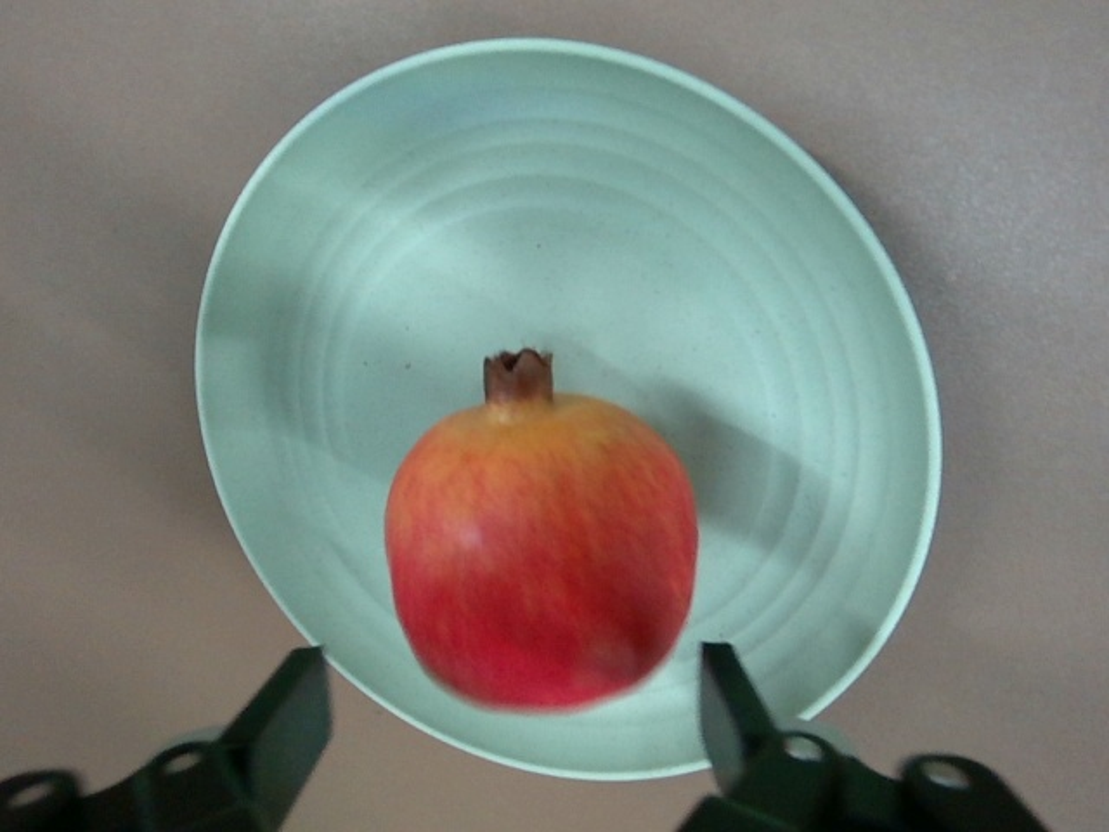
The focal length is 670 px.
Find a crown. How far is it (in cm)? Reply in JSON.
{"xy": [517, 375], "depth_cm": 16.1}
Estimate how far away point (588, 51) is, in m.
0.155
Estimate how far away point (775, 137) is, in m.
0.151
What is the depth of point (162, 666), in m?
0.319
